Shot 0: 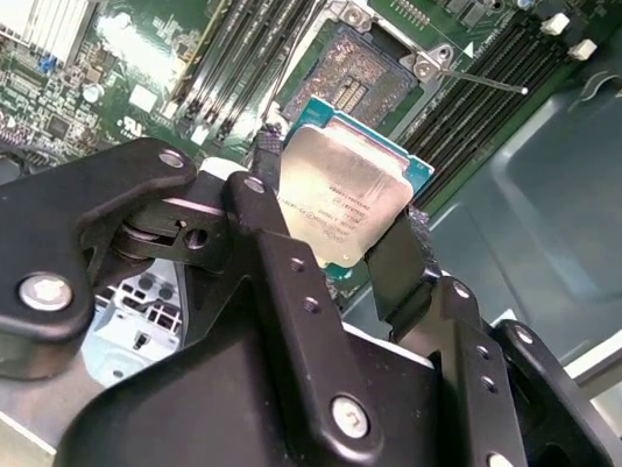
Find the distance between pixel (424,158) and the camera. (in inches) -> Pixel (424,158) sits about 10.7 inches away.
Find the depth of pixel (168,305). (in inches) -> 12.8 inches.
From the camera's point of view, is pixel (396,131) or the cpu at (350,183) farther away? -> Pixel (396,131) is farther.
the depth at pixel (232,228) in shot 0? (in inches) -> Roughly 3.9 inches.
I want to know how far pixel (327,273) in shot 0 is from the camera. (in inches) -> I'd say 6.4 inches.
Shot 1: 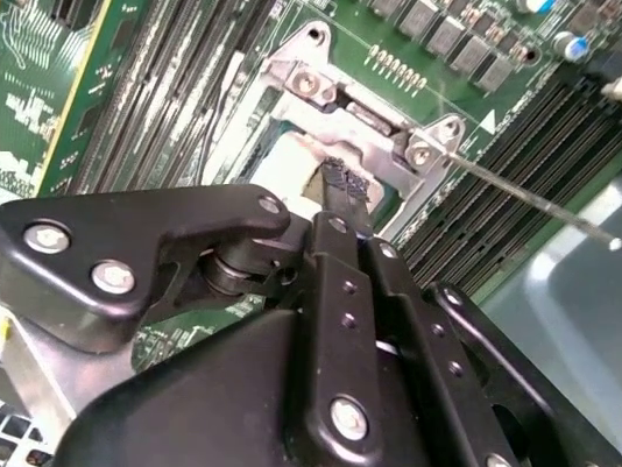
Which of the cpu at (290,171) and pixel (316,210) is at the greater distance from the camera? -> Probably the cpu at (290,171).
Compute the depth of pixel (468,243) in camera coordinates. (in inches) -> Somewhere near 7.2 inches.
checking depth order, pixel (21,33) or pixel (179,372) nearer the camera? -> Pixel (179,372), I think.
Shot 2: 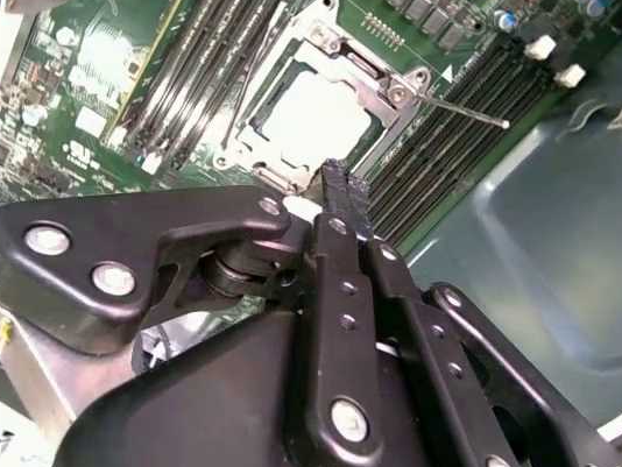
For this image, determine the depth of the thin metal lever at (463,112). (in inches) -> I'd say 8.9 inches.
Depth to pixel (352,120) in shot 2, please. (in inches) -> Roughly 8.9 inches.
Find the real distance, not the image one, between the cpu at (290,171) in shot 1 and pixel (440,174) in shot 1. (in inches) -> ~2.1 inches
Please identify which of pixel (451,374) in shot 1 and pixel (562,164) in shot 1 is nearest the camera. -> Pixel (451,374) in shot 1, it seems.
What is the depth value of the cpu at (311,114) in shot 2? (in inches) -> Roughly 8.8 inches from the viewpoint.
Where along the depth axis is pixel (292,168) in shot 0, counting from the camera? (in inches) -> 5.5 inches.
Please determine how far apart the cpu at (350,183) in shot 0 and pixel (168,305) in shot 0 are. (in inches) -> Straight line: 8.9 inches.
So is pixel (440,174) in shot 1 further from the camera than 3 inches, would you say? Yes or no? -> Yes
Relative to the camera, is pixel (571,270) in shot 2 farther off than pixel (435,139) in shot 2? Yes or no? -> No
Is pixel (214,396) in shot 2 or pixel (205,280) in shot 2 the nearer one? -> Pixel (214,396) in shot 2 is in front.
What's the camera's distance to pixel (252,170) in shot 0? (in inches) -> Its depth is about 4.9 inches.
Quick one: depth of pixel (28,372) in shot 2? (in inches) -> The depth is 2.6 inches.
